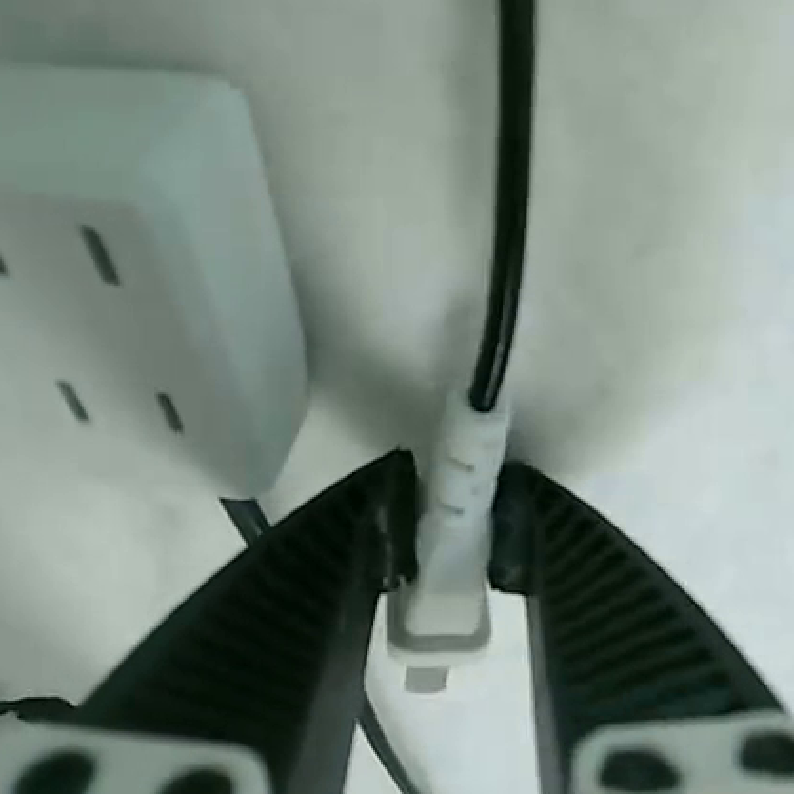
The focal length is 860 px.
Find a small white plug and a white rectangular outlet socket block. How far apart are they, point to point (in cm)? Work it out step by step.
Small white plug: at (438, 627), depth ≈ 11.8 cm
White rectangular outlet socket block: at (96, 198), depth ≈ 7.4 cm
Offset in the image plane ≈ 5.6 cm
Depth offset = 11.8 - 7.4 = 4.4 cm
Straight-line distance = √(offset in the image plane² + depth offset²) = √(5.6² + 4.4²) = 7.1 cm
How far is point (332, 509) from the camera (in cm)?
10.8
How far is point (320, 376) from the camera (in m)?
0.113
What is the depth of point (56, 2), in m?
0.086
